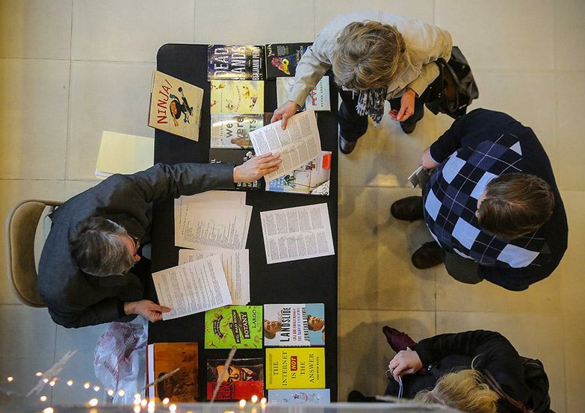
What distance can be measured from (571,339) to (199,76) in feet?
7.60

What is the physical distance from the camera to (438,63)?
1.88 meters

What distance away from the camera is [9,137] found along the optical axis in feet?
8.61

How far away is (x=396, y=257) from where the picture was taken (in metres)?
2.61

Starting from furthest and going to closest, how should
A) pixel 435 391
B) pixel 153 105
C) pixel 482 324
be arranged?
1. pixel 482 324
2. pixel 153 105
3. pixel 435 391

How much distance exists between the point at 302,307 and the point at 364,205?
0.90 m

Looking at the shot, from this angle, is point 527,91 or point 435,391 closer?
point 435,391

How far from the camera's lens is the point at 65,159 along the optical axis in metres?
2.62

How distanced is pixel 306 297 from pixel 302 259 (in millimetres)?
151

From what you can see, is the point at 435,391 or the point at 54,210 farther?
the point at 54,210

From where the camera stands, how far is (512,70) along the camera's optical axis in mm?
2681

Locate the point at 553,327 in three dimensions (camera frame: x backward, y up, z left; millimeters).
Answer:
(-2577, -644, -1392)

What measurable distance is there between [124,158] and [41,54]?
75 cm

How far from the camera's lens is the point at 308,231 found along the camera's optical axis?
1.94 meters

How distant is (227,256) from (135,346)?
0.67 metres

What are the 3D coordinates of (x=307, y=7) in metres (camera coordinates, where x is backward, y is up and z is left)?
(-2.69, 1.10, -0.08)

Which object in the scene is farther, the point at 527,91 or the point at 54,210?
the point at 527,91

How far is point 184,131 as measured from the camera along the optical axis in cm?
195

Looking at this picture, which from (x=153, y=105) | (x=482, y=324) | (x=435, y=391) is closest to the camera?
(x=435, y=391)

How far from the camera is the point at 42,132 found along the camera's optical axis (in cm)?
263

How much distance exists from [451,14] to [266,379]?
216 centimetres

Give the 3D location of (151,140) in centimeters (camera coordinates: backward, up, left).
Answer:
(-261, 35, 76)

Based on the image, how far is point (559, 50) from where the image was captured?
269 cm
